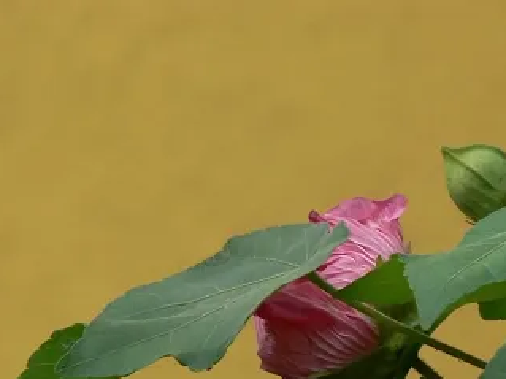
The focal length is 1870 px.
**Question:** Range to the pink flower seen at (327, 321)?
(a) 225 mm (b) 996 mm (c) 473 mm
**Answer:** c

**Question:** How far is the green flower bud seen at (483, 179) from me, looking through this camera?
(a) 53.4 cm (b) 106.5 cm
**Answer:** a

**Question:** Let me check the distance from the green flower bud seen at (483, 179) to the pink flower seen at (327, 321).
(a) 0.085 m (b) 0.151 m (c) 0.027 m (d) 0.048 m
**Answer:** a

